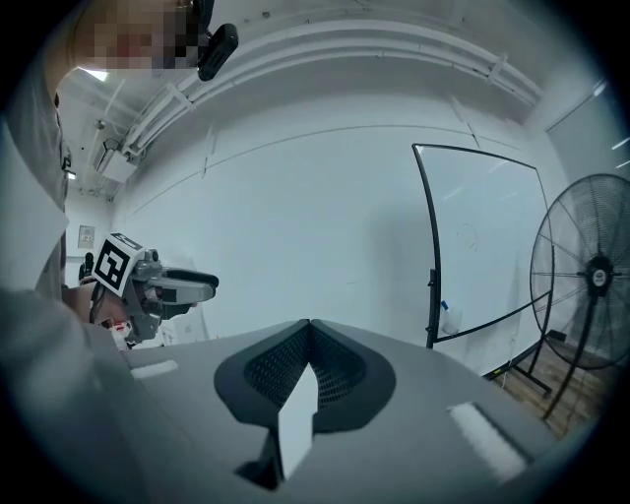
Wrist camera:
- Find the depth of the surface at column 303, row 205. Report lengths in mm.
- Close to 927 mm.
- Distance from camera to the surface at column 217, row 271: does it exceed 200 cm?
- No.
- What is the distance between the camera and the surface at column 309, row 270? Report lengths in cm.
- I'd say 90.0 cm.
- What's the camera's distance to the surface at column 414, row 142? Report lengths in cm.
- Maybe 78.5 cm.
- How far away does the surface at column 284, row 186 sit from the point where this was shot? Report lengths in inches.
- It's about 37.9 in away.
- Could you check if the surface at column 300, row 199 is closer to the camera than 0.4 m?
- No.
